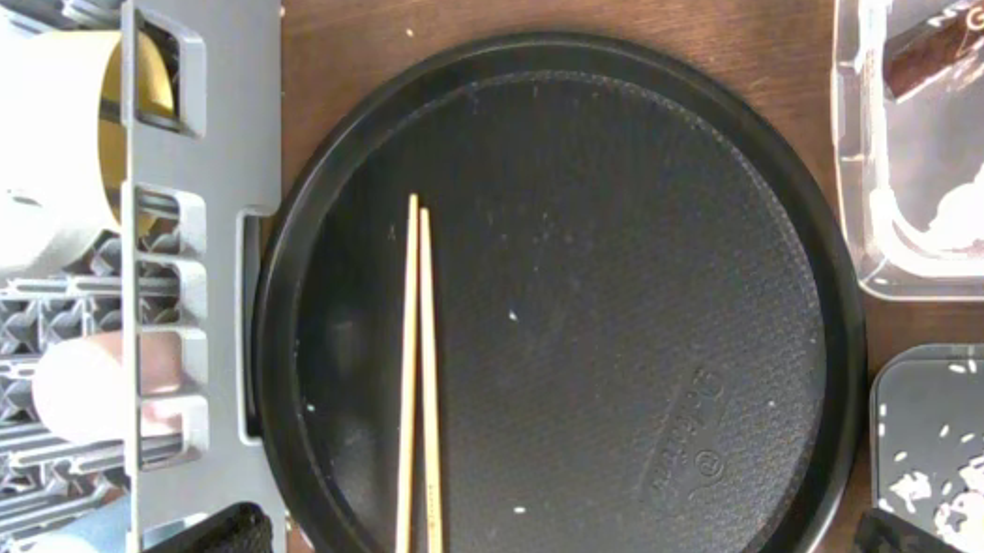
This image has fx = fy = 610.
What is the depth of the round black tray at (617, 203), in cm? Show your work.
True size ≈ 35.7 cm
Edge pixels: (253, 343), (864, 343)
Apparent size = 864 - 253 = 611 px
Distance from the camera = focal length * true size / apparent size = 610 * 35.7 / 611 = 35.6 cm
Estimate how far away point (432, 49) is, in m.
0.38
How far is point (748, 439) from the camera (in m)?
0.31
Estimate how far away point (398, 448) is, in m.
0.38
